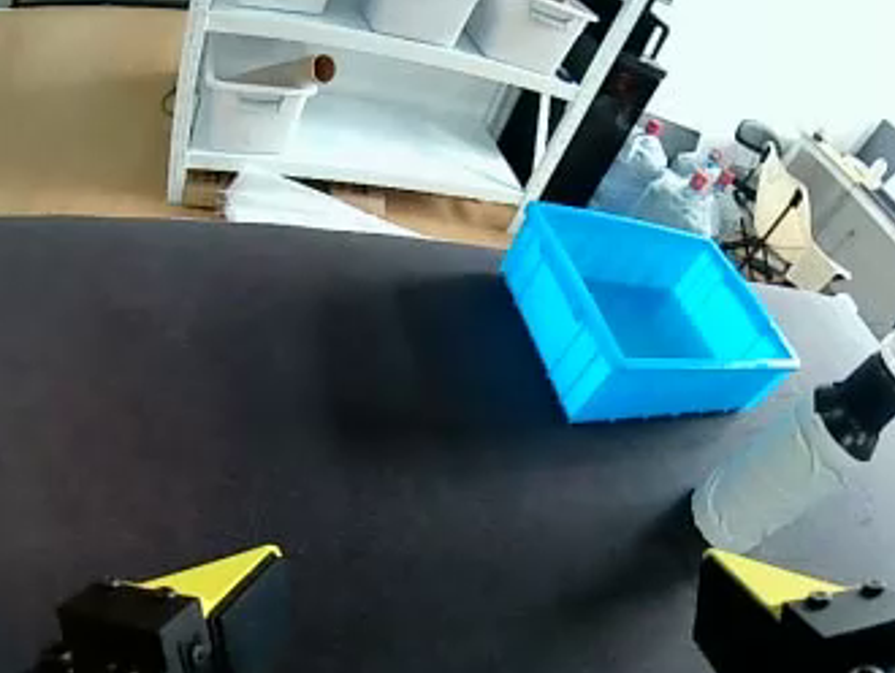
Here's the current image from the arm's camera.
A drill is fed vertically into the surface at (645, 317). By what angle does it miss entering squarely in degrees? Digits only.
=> 1
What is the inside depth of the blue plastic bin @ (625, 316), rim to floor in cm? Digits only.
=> 6.7
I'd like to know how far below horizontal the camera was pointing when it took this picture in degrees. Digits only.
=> 43
